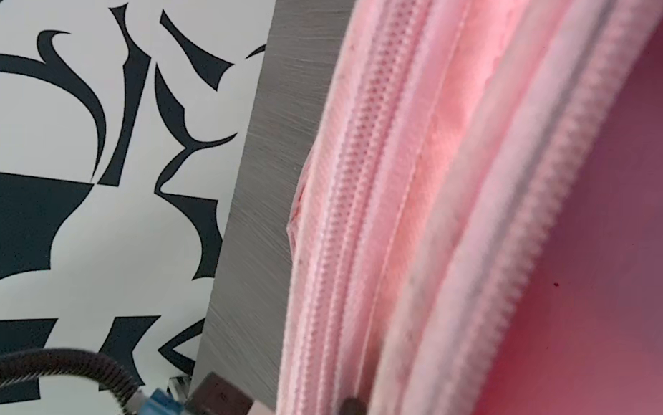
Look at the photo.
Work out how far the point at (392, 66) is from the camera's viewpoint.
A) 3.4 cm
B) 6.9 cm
B) 6.9 cm
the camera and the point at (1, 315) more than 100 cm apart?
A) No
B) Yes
A) No
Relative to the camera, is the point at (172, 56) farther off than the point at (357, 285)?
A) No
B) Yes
B) Yes
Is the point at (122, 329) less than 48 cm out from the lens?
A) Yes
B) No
B) No
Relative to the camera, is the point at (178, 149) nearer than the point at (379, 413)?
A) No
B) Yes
A) No
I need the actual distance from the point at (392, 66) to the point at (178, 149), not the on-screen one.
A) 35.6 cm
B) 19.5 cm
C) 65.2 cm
C) 65.2 cm
